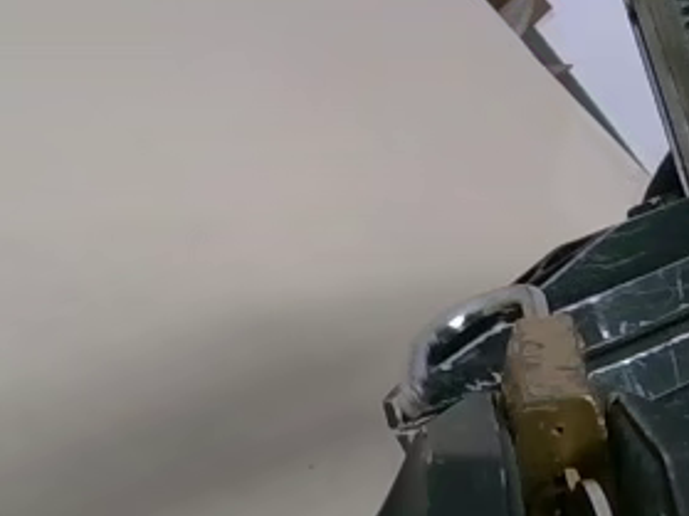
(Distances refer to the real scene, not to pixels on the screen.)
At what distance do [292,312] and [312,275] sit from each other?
2.3 centimetres

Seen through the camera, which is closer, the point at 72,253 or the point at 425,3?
the point at 72,253

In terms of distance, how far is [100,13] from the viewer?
1.195ft

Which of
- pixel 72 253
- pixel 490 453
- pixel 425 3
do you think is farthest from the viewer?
pixel 425 3

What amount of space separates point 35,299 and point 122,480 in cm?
5.5

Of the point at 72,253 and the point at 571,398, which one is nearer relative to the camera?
the point at 571,398

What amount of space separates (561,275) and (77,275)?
18.8 cm

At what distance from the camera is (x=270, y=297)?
1.077 ft

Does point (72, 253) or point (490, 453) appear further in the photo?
point (72, 253)

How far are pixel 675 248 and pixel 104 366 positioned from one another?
0.593ft

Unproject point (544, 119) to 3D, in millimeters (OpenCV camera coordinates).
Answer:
(117, -80, 568)

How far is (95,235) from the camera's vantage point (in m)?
0.298

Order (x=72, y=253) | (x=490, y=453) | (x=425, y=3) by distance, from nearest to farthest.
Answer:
1. (x=490, y=453)
2. (x=72, y=253)
3. (x=425, y=3)

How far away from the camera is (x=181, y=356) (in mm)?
289

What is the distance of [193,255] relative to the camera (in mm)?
318

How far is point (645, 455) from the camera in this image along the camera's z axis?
0.264 ft

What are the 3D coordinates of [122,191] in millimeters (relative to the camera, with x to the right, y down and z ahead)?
(-68, -20, 317)

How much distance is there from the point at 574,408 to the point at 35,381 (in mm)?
191

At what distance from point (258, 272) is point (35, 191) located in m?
0.074

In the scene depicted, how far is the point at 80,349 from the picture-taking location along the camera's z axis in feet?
0.884

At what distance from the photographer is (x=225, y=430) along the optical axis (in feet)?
0.926

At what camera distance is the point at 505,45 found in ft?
1.957

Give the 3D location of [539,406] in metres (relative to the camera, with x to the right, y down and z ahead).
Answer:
(0.019, 0.015, 0.094)
